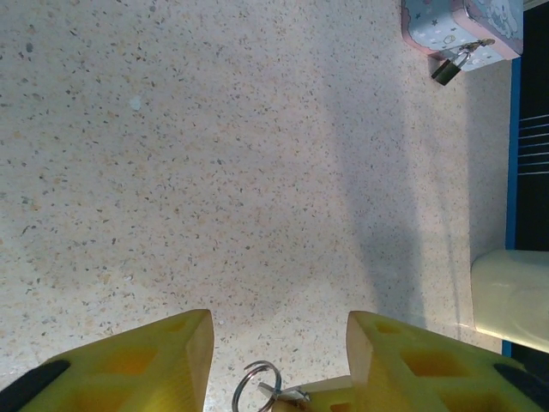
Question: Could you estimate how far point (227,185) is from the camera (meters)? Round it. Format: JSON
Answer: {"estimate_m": 0.27}

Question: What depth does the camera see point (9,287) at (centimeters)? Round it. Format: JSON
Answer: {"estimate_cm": 19}

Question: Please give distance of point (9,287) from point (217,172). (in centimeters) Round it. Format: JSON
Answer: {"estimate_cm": 15}

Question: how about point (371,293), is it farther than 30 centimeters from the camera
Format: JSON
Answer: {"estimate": true}

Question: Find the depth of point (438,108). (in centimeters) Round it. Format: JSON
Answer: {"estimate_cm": 47}

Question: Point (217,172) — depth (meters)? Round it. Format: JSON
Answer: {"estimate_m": 0.26}

